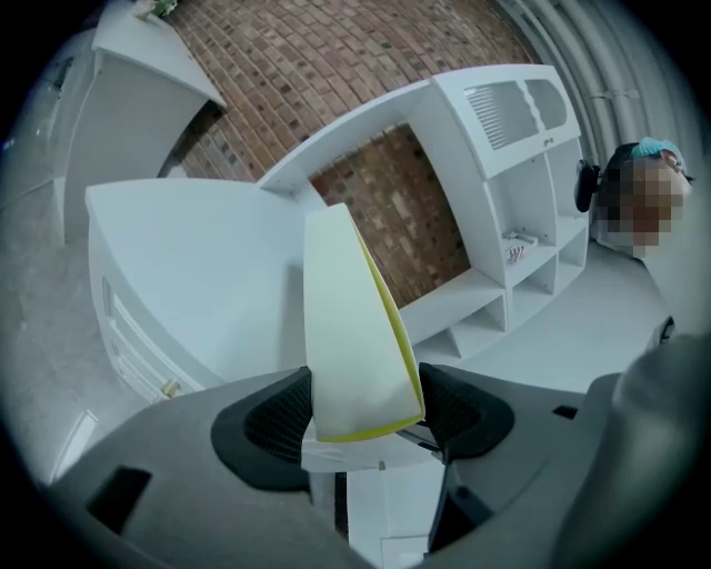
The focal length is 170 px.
(1) what is distance of the spot at pixel (327,188) to the camera
Reply in plain English.
Solution: I'd estimate 61.3 centimeters.
(2) Estimate depth: the brick wall at (389,212). Reply in plain English.
Solution: Depth: 66.8 centimeters.
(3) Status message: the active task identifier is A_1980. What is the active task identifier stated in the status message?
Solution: The active task identifier is A_1980.
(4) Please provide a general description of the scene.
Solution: A gripper with dark fingertips holds a pale, block-like object with a yellow edge. Beyond it stands white furniture with open compartments, set against a reddish-brown brick-patterned surface. A person whose face has been pixelated is visible at the right side.
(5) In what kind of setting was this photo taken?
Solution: An indoor space with white furniture.
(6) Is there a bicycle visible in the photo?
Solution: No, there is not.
